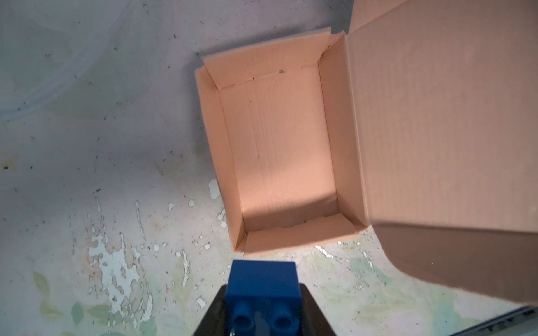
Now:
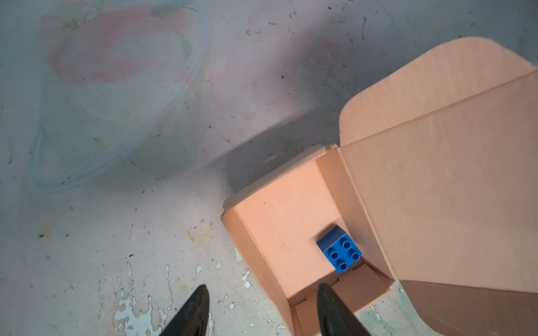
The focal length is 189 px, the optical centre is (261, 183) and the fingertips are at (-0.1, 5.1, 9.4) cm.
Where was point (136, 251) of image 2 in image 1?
[103, 185]
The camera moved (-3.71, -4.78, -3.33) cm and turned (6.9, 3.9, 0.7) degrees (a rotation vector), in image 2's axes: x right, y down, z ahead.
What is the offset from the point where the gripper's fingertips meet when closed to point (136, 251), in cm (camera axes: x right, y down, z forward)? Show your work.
In image 1: (103, 185)
Lens distortion: small
With the camera's turn undone = (103, 185) rotated by (-6.9, -3.9, -0.7) degrees = (78, 211)
Shift in x = 78 - 136 = -58 px
Pixels from centre = 78 - 261 = -183 px
Depth = (focal length * move right - pixels from centre * move ahead) / shift = (189 * (-3.71) - (-183) * (-3.33)) / (-58) = (-701.19 - 609.39) / (-58) = -1310.58 / (-58) = 22.6 cm
Right of the camera ≈ -15.0 cm
Down from the camera ≈ 7.5 cm
From the fingertips = (right, down, depth) - fingertips = (-15.0, 7.5, 22.6) - (-0.1, 5.1, 9.4) = (-14.9, 2.4, 13.2) cm
Between the fingers? no
